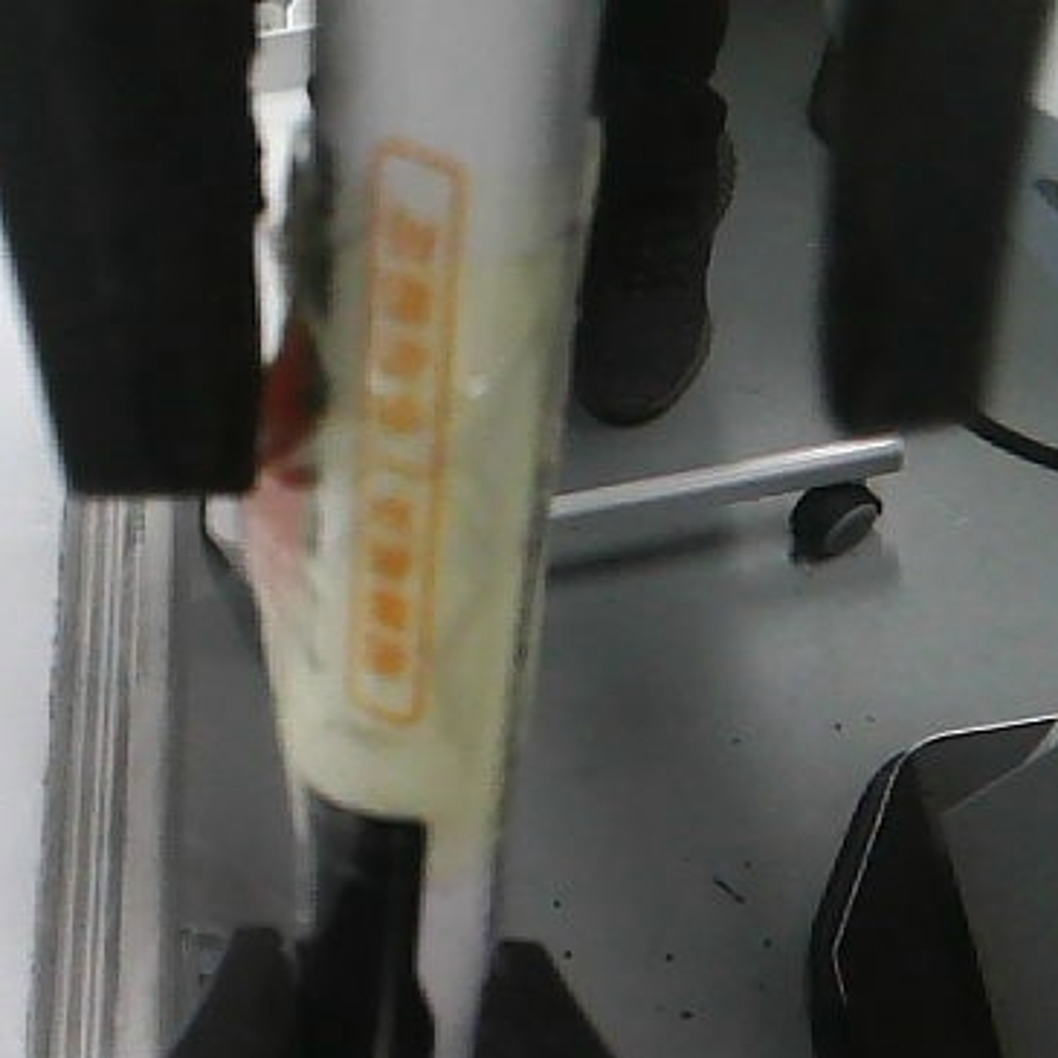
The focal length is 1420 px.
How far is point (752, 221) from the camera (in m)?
1.290
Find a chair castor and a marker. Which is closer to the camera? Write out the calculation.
Chair castor: at (833, 520), depth ≈ 107.0 cm
Marker: at (418, 581), depth ≈ 8.4 cm
Depths: 8.4 < 107.0
Closer: marker
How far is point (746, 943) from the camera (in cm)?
98.1
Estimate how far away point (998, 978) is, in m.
0.801
